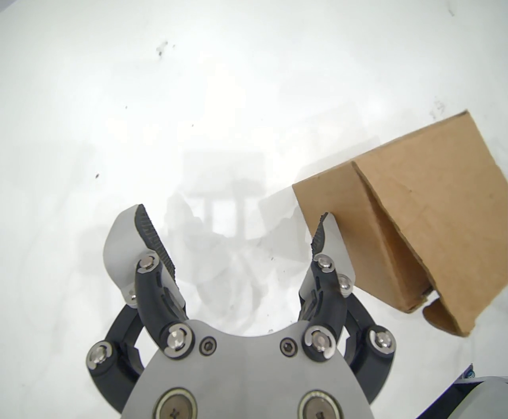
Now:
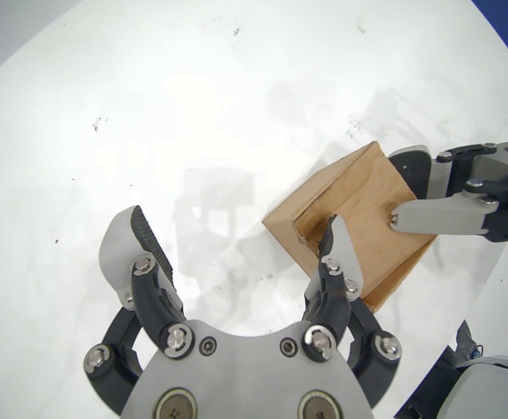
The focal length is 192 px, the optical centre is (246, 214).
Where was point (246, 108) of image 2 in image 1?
[332, 62]
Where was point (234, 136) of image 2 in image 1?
[315, 90]
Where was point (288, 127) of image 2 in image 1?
[373, 93]
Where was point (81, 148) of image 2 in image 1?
[141, 72]
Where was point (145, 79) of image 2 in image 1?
[224, 8]
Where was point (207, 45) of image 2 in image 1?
out of view
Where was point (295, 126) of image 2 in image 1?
[381, 93]
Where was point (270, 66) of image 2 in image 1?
[362, 23]
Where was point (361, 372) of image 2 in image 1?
on the gripper
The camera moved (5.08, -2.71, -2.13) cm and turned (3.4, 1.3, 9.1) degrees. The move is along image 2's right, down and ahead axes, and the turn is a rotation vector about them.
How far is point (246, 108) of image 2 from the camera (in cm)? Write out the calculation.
Match in image 1: (332, 62)
Lens distortion: too large to triangulate
Depth by eye ≈ 19.3 cm
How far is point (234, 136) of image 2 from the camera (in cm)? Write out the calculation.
Match in image 1: (315, 90)
Lens distortion: small
Corrected for the turn = (315, 90) rotated by (-3.4, -1.3, -9.1) degrees = (289, 98)
Shift in x = 289 - 234 = 55 px
Pixels from centre = 289 - 246 = 43 px
Depth = (focal length * move right - pixels from centre * move ahead) / shift = (192 * 5.08 - 43 * (-2.13)) / 55 = (975.36 - (-91.59)) / 55 = 1066.95 / 55 = 19.4 cm
